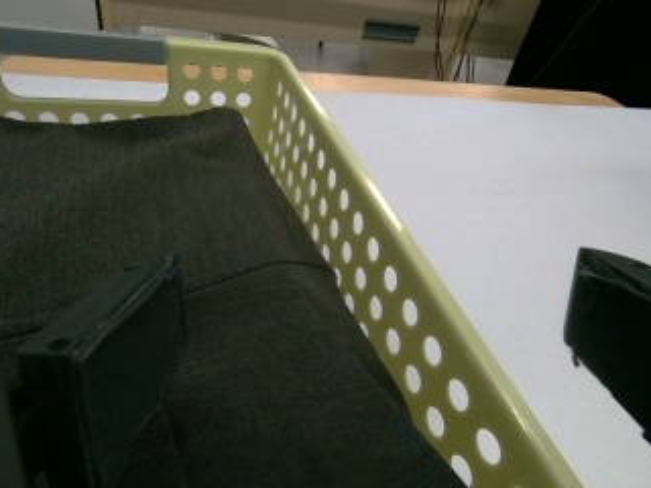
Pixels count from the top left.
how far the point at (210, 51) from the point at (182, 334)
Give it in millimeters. 201 mm.
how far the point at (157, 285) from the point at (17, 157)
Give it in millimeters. 136 mm.
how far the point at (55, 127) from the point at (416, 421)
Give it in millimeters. 193 mm.
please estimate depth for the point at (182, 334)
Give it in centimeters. 9.2 cm.
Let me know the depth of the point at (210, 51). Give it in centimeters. 24.5 cm.
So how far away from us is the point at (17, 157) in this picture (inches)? 6.8 in.
